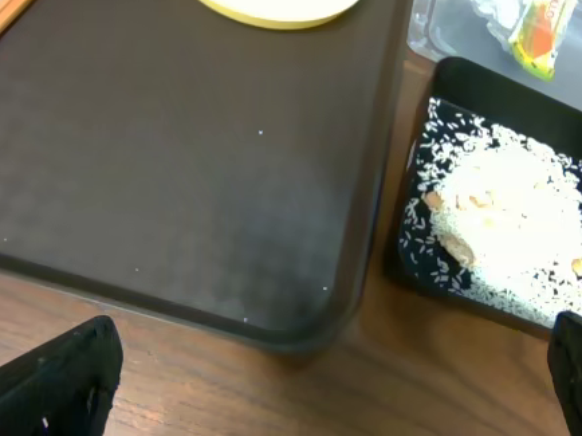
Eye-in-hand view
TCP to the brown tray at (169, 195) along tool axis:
6.9 in
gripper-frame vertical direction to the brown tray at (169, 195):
down
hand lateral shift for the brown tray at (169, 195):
left by 3.9 in
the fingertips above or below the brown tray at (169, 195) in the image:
below
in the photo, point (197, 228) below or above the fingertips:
above
